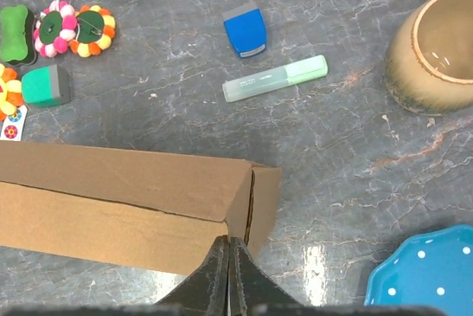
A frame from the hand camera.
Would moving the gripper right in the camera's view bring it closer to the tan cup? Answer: Yes.
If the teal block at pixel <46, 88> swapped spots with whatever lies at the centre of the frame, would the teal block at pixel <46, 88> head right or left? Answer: Right.
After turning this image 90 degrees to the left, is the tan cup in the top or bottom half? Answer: Top.
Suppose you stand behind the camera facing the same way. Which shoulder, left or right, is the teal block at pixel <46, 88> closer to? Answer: Left.
